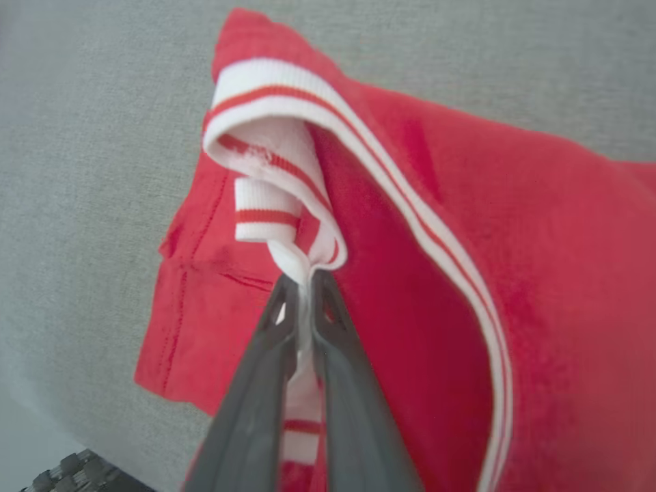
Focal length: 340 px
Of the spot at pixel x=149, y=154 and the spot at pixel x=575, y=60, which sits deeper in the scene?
The spot at pixel x=149, y=154, it's more distant.
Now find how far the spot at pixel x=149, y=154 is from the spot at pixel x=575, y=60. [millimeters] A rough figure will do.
Roughly 229 mm.
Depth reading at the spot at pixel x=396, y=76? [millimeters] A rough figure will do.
Looks like 175 mm.
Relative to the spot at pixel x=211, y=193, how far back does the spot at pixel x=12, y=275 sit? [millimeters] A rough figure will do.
The spot at pixel x=12, y=275 is 49 mm farther back.
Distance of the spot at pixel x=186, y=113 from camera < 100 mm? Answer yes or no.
No
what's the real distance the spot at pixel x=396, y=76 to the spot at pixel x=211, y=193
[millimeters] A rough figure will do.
Estimated: 112 mm.
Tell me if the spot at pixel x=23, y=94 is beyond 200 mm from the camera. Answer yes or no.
Yes
